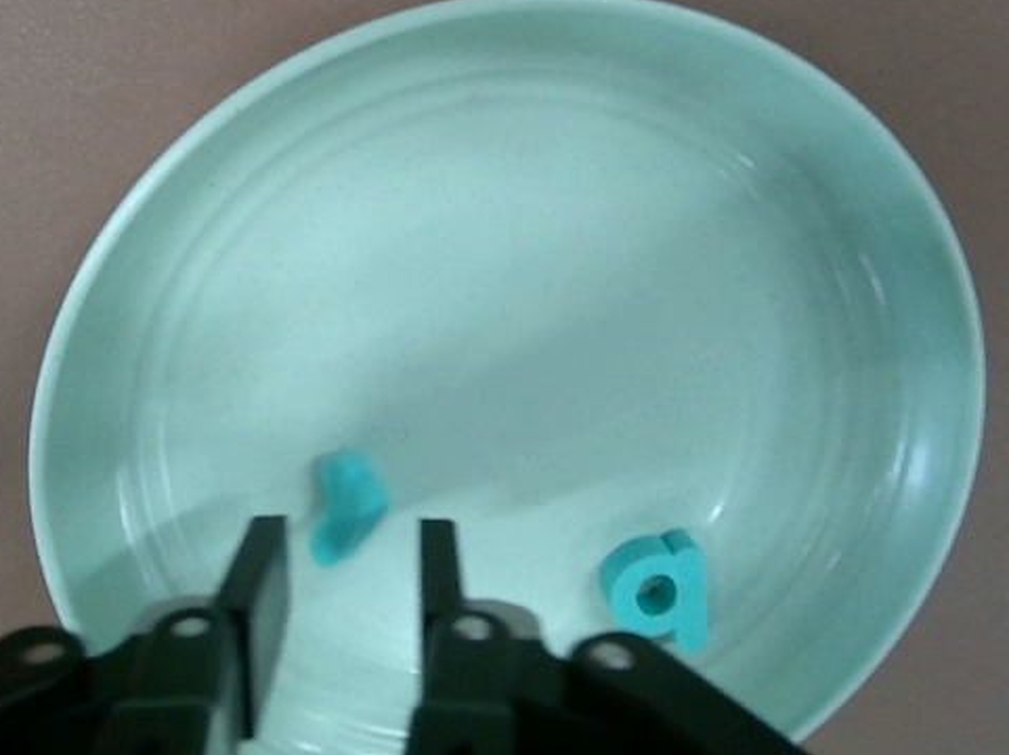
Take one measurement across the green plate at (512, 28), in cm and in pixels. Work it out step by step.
Actual size ≈ 19.1 cm
Edges: (32, 417), (983, 339)
Size in pixels = √((983 − 32)² + (417 − 339)²) = 954 px
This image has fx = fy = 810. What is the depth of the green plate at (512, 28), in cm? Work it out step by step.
Distance from the camera = focal length × actual size / size in pixels = 810 × 19.1 / 954 = 16.2 cm
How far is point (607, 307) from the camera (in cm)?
18.1
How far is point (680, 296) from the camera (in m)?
0.182
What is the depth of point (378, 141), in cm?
16.4
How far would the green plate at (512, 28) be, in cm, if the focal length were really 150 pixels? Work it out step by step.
Distance from the camera = focal length × actual size / size in pixels = 150 × 19.1 / 954 = 3.0 cm
